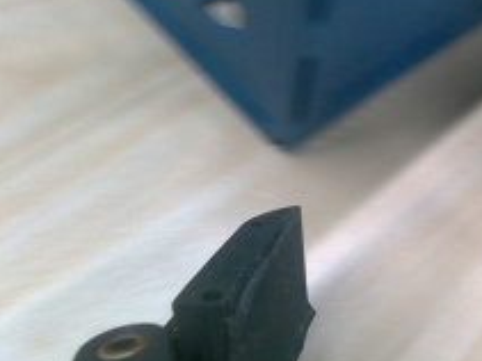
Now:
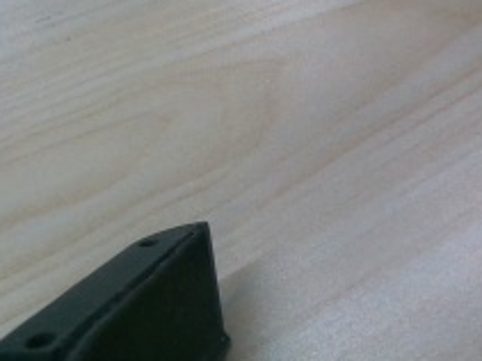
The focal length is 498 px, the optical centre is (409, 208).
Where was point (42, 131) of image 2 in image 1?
out of view
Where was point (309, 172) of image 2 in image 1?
out of view
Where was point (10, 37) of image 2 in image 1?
out of view
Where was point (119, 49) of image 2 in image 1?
out of view
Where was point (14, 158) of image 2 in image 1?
out of view
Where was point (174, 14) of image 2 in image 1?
out of view
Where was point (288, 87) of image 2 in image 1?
out of view
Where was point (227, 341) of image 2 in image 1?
on the gripper
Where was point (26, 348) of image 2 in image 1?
on the gripper
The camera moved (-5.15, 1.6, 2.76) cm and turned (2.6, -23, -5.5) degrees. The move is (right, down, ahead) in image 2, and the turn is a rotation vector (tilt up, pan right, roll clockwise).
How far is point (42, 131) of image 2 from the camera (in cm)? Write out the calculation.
Match in image 1: out of view, so can't triangulate
Depth ~ 11.7 cm
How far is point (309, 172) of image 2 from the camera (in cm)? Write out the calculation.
Match in image 1: out of view, so can't triangulate
Depth ~ 11.2 cm
